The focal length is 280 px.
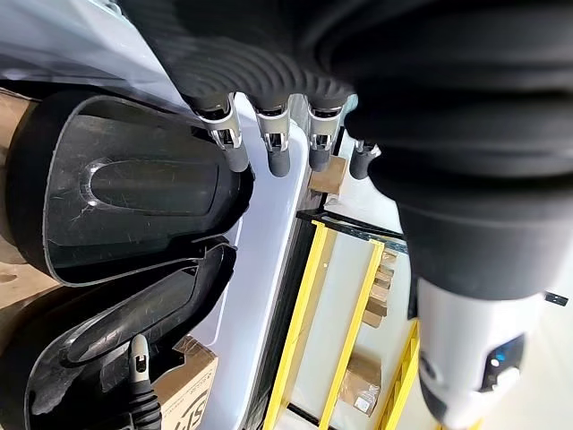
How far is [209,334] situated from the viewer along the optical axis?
42.2 cm

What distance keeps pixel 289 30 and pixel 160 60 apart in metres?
0.048

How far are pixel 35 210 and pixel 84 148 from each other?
3.37 inches

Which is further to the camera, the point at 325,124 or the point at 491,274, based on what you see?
the point at 325,124

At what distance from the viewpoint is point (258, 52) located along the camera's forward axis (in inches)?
2.97

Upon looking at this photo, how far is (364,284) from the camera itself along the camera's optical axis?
48.63 inches

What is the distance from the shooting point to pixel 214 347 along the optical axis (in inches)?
16.46

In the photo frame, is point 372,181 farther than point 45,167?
No

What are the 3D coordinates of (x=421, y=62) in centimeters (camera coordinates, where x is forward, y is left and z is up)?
(5.2, -2.4, 3.1)

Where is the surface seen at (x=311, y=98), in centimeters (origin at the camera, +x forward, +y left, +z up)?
(13.0, -0.9, 6.1)

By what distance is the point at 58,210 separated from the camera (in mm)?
241

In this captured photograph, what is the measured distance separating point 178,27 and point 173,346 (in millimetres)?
363

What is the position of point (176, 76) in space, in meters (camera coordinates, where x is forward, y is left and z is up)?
(0.095, 0.039, 0.052)

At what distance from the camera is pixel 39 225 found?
17.9 centimetres

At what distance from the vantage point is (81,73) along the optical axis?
21.6 cm

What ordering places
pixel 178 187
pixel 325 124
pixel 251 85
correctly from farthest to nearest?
pixel 178 187
pixel 325 124
pixel 251 85

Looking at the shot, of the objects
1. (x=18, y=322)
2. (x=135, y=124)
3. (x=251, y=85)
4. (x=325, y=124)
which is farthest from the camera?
(x=135, y=124)

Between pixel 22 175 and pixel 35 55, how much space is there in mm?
81

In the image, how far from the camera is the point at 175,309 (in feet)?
1.124

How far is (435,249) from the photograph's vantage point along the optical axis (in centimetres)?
6.6

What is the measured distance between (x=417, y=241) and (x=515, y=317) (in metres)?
0.027

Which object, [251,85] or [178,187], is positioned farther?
[178,187]
